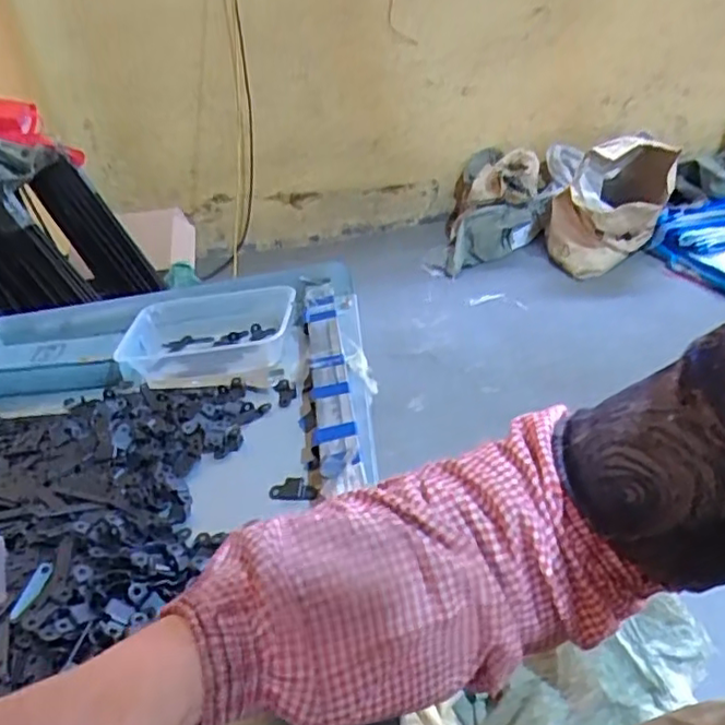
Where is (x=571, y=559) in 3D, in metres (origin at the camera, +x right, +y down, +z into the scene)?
(0.105, 0.099, 0.344)

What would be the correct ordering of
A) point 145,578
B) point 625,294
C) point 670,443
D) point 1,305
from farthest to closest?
1. point 625,294
2. point 1,305
3. point 145,578
4. point 670,443

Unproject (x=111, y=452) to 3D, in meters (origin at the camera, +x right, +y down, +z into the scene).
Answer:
(-0.198, 0.071, 0.541)

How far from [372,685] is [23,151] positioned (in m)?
1.450

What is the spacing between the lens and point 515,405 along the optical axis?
2.093 metres

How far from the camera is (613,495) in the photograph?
0.326 metres

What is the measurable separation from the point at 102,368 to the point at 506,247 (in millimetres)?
2200

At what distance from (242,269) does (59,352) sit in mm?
2272

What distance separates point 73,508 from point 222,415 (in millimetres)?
137

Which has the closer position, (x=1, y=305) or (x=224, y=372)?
(x=224, y=372)

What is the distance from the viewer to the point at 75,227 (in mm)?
1740

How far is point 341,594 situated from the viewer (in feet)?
0.997

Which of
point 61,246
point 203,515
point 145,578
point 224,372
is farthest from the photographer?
point 61,246

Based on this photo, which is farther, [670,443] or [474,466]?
[474,466]

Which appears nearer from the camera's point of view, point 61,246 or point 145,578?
point 145,578

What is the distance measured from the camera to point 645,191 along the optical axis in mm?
2319

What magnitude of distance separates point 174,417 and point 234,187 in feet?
7.271

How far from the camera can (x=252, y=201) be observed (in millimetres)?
2771

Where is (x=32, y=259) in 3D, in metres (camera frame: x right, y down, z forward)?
(-0.741, -0.232, 1.540)

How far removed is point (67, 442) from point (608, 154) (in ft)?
7.214

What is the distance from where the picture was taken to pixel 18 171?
142.7 cm

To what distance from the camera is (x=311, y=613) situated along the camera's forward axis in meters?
0.297

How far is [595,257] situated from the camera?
242.7 centimetres
